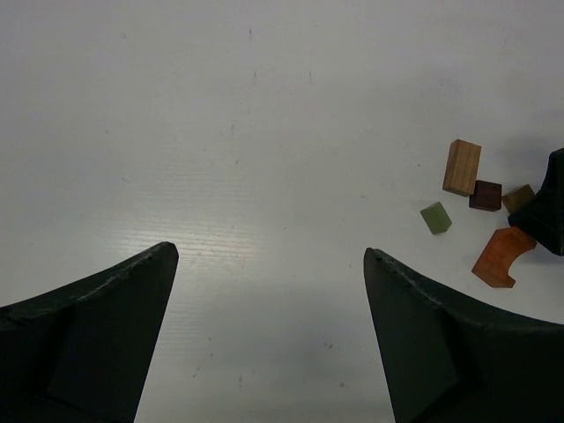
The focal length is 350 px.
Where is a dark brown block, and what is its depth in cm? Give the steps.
Pixel: (486, 197)
Edge pixels: (484, 210), (488, 181)
Span in the image = √((488 - 484)² + (210 - 181)²) = 29 px
Actual span ≈ 3.3 cm
Depth = focal length × actual span / span in the image = 350 × 3.3 / 29 = 39.8 cm
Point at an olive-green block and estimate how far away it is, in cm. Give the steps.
Pixel: (435, 216)
Edge pixels: (430, 206), (444, 232)
Span in the image = √((444 - 430)² + (232 - 206)²) = 30 px
Actual span ≈ 3.1 cm
Depth = focal length × actual span / span in the image = 350 × 3.1 / 30 = 36.2 cm
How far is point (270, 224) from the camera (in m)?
0.36
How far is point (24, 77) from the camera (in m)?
0.36
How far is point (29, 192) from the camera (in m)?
0.34
